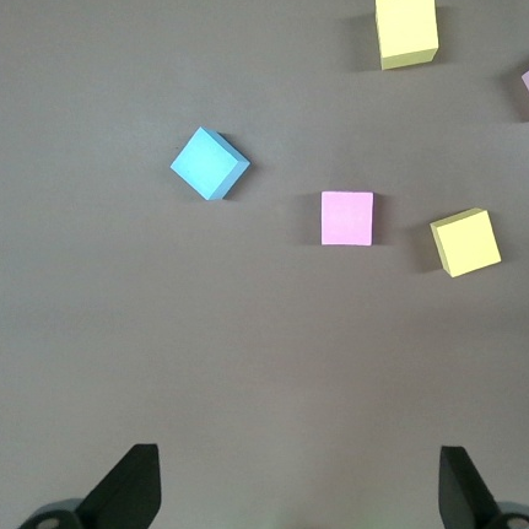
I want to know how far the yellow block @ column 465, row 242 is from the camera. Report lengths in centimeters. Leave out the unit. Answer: 55.5
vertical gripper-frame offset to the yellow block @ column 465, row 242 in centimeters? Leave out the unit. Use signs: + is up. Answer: +8.7
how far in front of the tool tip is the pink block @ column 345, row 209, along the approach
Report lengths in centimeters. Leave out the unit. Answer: 40.7
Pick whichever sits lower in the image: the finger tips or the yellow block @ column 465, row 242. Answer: the finger tips
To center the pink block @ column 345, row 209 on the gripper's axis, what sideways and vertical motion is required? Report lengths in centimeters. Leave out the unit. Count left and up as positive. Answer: (-2.9, +12.6)
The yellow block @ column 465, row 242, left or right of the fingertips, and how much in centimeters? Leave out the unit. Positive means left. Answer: -16.9
